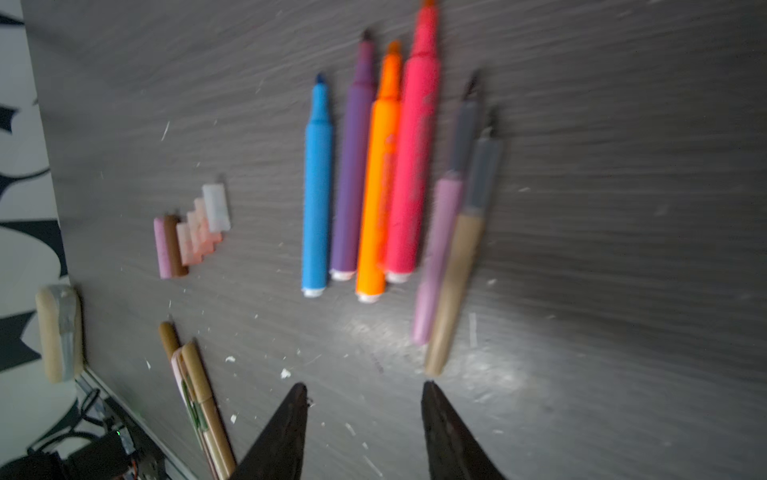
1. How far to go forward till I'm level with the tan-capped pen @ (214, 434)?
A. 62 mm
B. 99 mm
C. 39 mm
B. 99 mm
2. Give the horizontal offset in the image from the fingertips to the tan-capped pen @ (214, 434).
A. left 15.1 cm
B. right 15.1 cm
A. left 15.1 cm
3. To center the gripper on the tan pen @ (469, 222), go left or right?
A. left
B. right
B. right
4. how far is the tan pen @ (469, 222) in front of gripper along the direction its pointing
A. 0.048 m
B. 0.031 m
A. 0.048 m
